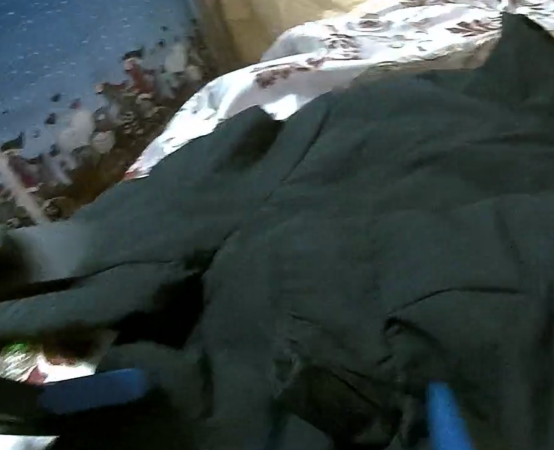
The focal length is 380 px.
**Question:** Can you measure the surface at x=268, y=15 to the surface at x=102, y=34?
(A) 50.8 cm (B) 14.1 cm (C) 26.8 cm (D) 7.5 cm
**Answer:** (A)

**Question:** the surface at x=351, y=44 or the surface at x=161, y=359 nearer to camera
(A) the surface at x=351, y=44 (B) the surface at x=161, y=359
**Answer:** (B)

**Question:** Tell me the distance between the camera and the surface at x=102, y=34.
(A) 51.4 cm (B) 33.4 cm (C) 79.1 cm
**Answer:** (C)

**Question:** What's the camera depth reading for the surface at x=407, y=419?
(A) 10.4 cm (B) 20.6 cm
**Answer:** (A)

